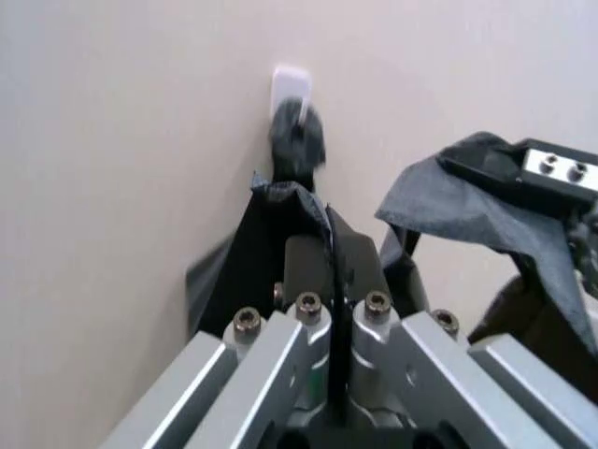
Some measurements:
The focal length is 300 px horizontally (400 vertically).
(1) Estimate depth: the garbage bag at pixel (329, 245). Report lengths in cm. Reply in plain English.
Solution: The z-distance from the camera to the garbage bag at pixel (329, 245) is 12.0 centimetres.
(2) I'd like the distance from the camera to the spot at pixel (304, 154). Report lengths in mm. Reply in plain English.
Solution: The spot at pixel (304, 154) sits 340 millimetres from the camera.
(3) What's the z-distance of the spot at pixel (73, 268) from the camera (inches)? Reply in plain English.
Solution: The spot at pixel (73, 268) appears at a camera distance of 11.4 inches.
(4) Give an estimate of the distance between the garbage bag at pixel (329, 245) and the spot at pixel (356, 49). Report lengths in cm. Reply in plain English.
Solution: Straight-line distance, the garbage bag at pixel (329, 245) to the spot at pixel (356, 49): 33.7 centimetres.
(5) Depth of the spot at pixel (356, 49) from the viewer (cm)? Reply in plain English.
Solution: From the lens, the spot at pixel (356, 49) is about 39.6 centimetres away.
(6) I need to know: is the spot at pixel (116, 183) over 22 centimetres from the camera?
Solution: yes
